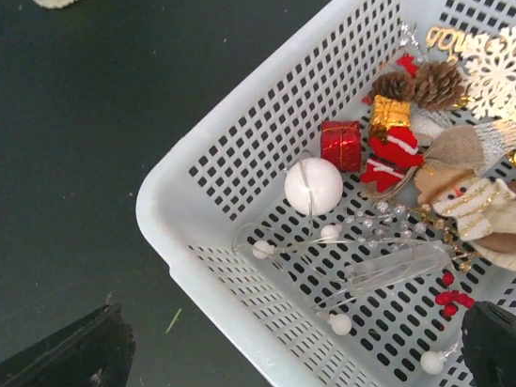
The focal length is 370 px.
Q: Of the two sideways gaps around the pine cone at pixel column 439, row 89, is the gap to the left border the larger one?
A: yes
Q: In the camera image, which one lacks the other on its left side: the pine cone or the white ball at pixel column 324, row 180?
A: the white ball
